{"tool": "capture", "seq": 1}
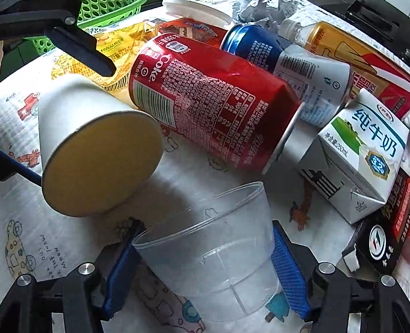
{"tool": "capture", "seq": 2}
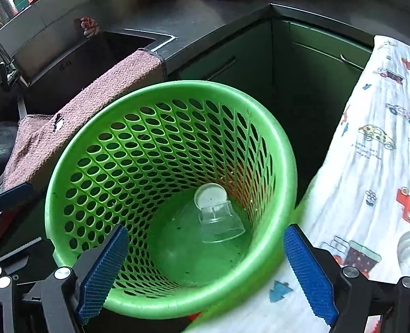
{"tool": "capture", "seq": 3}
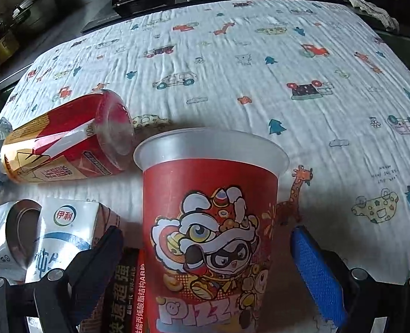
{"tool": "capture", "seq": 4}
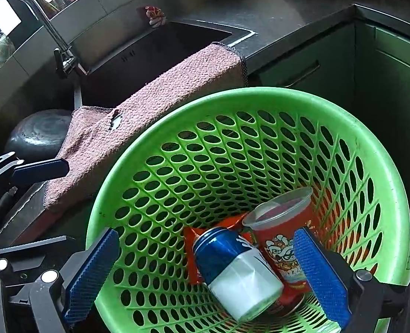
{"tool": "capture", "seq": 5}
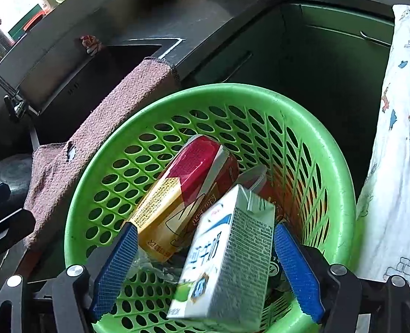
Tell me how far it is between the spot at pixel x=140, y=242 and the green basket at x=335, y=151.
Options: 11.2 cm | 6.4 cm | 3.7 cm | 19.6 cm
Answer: 19.6 cm
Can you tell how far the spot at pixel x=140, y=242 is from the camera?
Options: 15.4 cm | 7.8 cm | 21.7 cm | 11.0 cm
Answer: 21.7 cm
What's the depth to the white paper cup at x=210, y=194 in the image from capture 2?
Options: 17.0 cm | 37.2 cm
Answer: 37.2 cm
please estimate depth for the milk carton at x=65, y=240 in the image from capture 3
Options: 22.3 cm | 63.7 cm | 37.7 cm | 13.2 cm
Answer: 13.2 cm
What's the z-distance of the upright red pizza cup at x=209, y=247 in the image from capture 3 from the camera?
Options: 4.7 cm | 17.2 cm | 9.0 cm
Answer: 9.0 cm
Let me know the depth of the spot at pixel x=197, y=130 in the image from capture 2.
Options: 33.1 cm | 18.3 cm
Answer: 33.1 cm
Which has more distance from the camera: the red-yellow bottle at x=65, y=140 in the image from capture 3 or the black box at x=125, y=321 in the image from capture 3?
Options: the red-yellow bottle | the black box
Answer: the red-yellow bottle
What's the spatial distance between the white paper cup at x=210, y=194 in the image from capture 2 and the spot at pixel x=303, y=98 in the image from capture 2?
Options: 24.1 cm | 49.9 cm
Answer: 49.9 cm
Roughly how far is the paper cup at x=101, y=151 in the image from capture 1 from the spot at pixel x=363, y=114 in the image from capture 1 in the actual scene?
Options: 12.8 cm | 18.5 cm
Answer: 18.5 cm
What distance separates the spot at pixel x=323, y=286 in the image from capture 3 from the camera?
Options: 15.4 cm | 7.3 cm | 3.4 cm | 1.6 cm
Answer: 7.3 cm
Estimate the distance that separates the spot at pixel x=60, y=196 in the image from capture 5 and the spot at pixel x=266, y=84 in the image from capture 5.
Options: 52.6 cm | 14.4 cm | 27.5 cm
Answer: 52.6 cm
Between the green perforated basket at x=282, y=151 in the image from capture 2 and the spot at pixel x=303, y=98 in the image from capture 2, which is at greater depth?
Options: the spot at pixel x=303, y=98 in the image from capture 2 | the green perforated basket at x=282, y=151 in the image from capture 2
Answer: the spot at pixel x=303, y=98 in the image from capture 2
